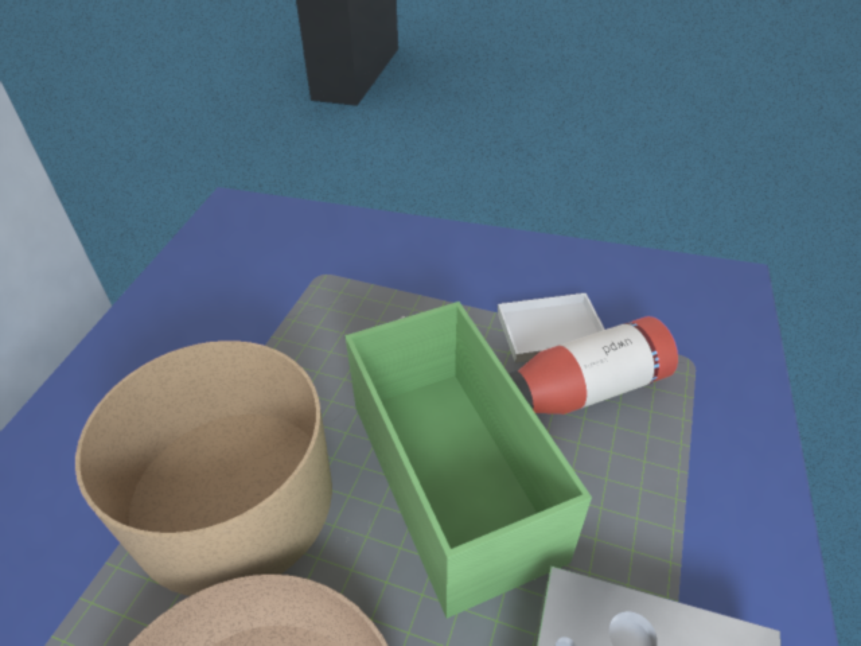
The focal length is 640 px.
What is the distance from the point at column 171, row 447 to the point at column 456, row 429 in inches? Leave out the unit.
7
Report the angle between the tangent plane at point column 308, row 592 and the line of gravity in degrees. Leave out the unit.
6
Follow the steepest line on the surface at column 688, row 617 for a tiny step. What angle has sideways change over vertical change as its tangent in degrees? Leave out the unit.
90
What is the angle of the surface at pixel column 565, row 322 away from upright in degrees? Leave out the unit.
90
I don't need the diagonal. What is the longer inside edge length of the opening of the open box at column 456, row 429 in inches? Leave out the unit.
6
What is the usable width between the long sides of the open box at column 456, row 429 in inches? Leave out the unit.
3
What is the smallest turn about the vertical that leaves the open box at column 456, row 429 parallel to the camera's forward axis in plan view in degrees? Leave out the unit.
22
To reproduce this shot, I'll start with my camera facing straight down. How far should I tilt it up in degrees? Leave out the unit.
45
